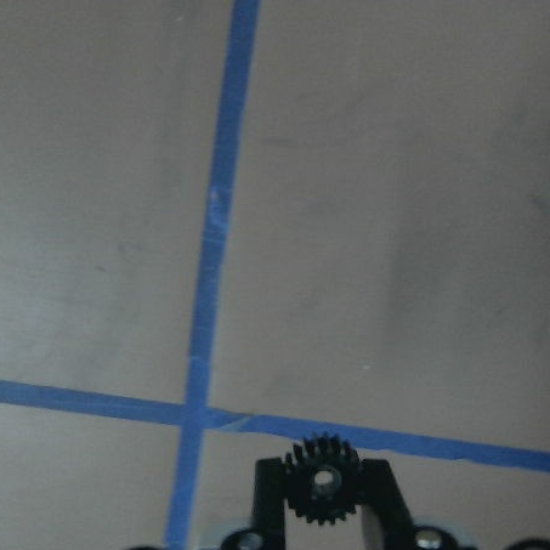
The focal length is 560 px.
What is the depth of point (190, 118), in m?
0.221
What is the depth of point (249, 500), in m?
0.253
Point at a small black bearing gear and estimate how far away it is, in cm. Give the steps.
Position in the image: (324, 466)
Edges: (323, 434), (323, 522)
Span in pixels = 522 - 434 = 88 px
Real span ~ 2.2 cm
Depth = focal length * real span / span in pixels = 560 * 2.2 / 88 = 14.0 cm
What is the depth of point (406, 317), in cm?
24.1
